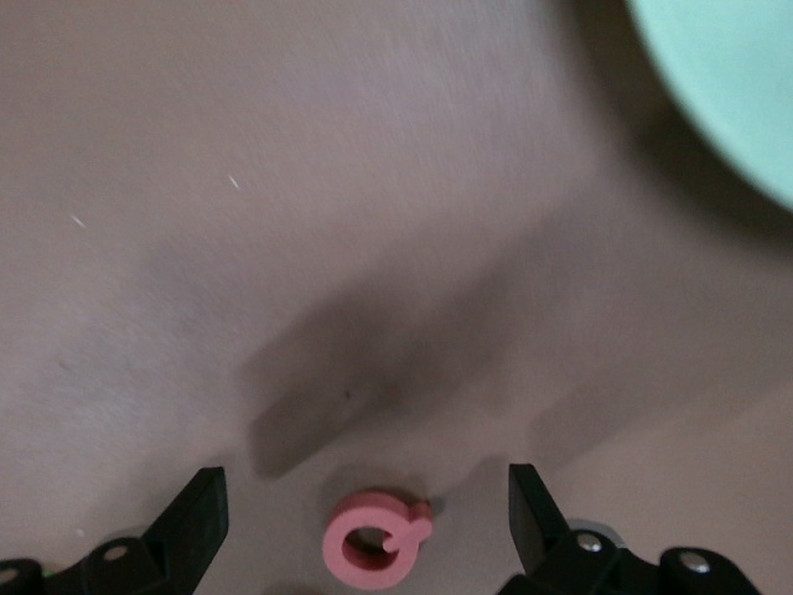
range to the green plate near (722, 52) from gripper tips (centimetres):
16.3
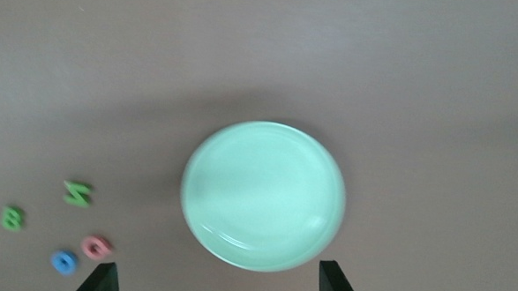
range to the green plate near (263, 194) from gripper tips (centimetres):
28.8
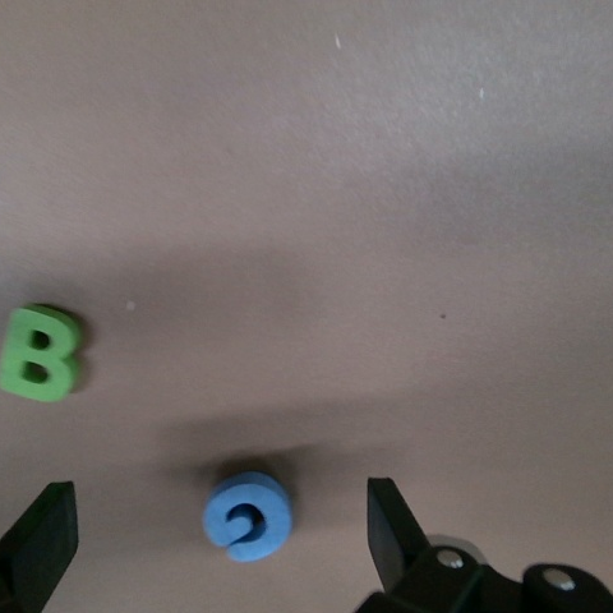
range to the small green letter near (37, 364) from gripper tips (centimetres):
7.8
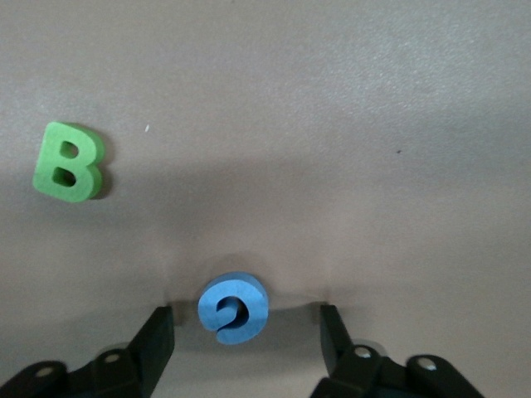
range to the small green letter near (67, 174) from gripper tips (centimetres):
10.7
